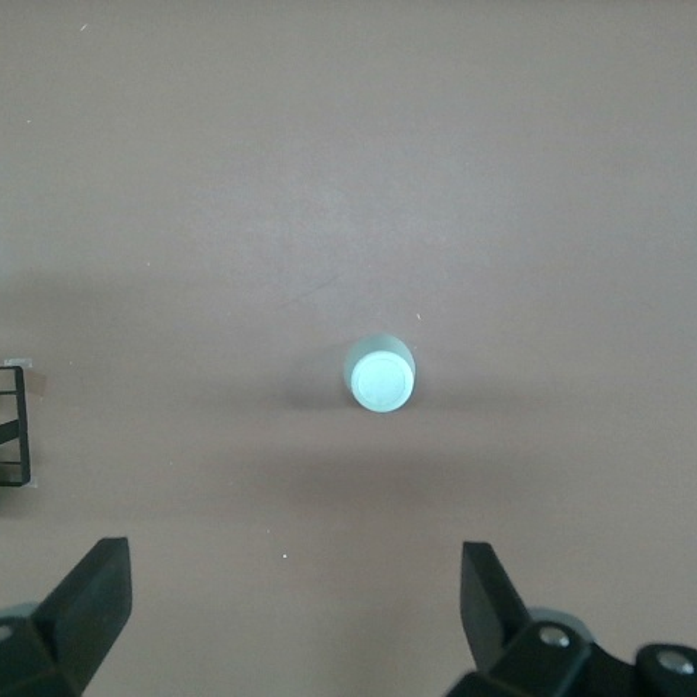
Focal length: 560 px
Looking at the image, does the light blue cup seen at 379,363 sit to the right of the end effector?
Answer: Yes
Along the viewing direction, how far away is the light blue cup seen at 379,363 (cm)?
Answer: 49.7 cm
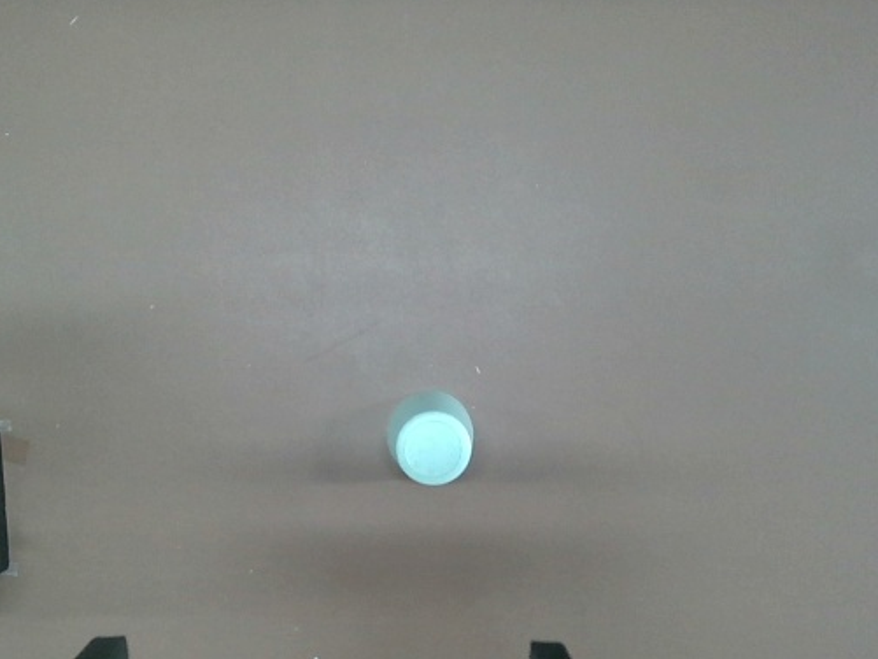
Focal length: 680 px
Looking at the image, does the light blue cup seen at 430,426 sit to the right of the end effector?
Answer: Yes
Along the viewing direction, how far away is the light blue cup seen at 430,426 (cm)?
Answer: 49.7 cm
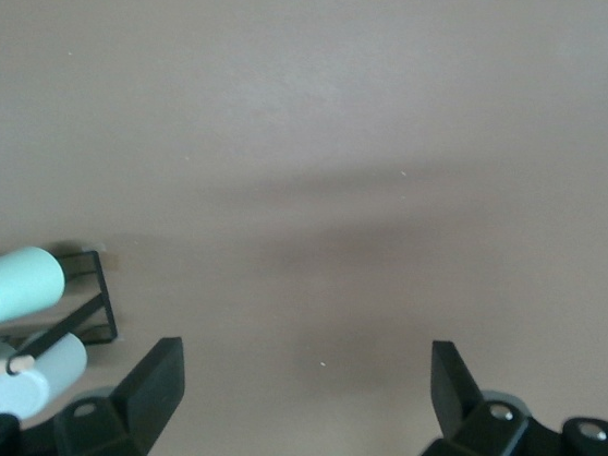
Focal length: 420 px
Looking at the image, does the light blue cup seen at 25,278 sit to the right of the end effector?
Answer: No
Along the viewing direction, how far away is the light blue cup seen at 25,278 (cm)?
Answer: 45.0 cm
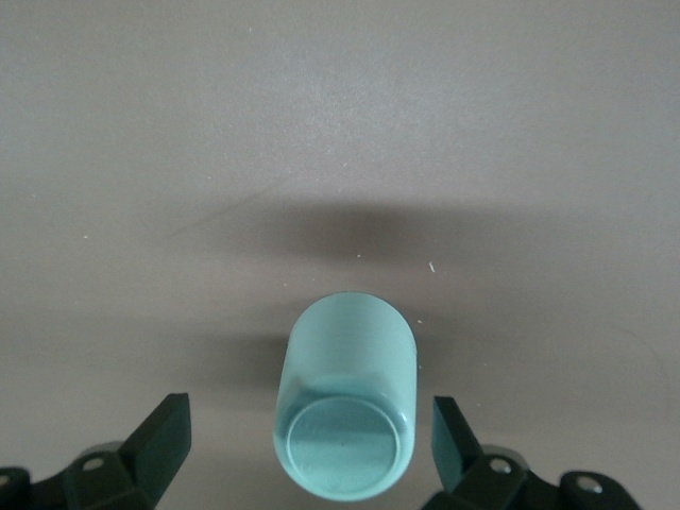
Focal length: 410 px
Looking at the image, does the light blue cup sit to the right of the end effector?
Answer: Yes
Along the viewing direction, how far away is the light blue cup (cm)?
Answer: 14.9 cm
